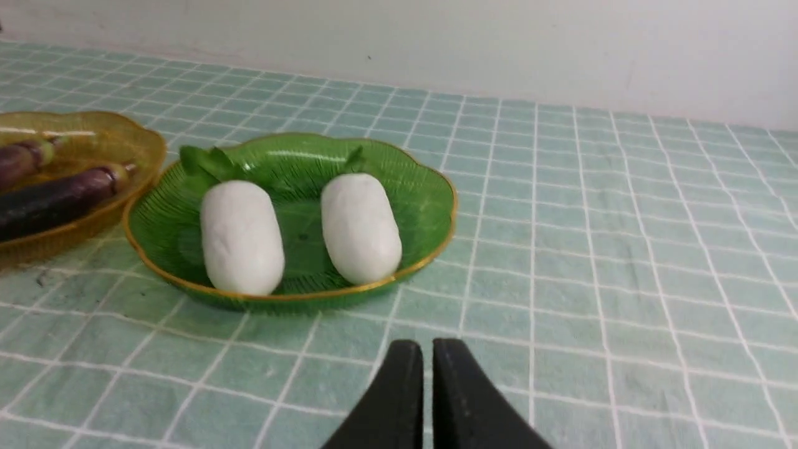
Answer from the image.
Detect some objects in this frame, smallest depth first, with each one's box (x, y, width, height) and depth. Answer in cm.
white radish: [201, 180, 84, 115]; 38.0 cm
white radish: [321, 173, 81, 111]; 40.0 cm
purple eggplant: [0, 162, 137, 79]; 43.4 cm
green plate: [123, 133, 335, 178]; 45.3 cm
purple eggplant: [0, 137, 65, 54]; 50.6 cm
yellow plate: [0, 112, 166, 157]; 55.9 cm

